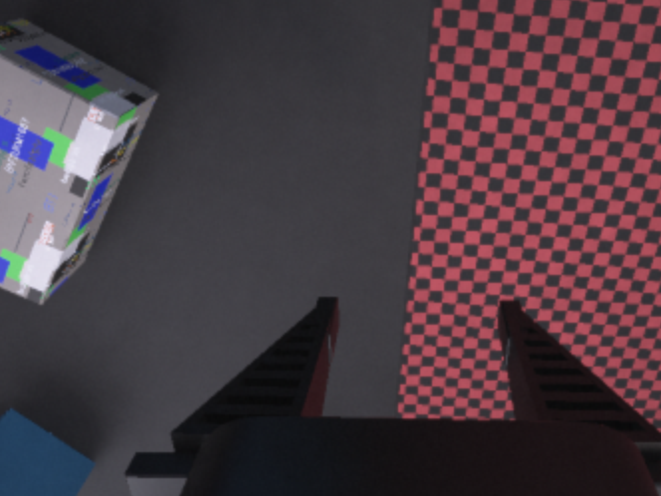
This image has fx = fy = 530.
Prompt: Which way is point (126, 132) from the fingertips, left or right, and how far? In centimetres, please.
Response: 12.4 cm left

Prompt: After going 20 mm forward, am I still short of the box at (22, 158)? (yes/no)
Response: yes

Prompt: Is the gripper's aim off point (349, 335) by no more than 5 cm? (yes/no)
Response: no

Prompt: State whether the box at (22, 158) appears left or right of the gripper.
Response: left

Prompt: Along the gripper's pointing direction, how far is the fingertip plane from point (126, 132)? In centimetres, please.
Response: about 7.2 cm

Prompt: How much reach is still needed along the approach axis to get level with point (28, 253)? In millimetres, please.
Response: about 55 mm

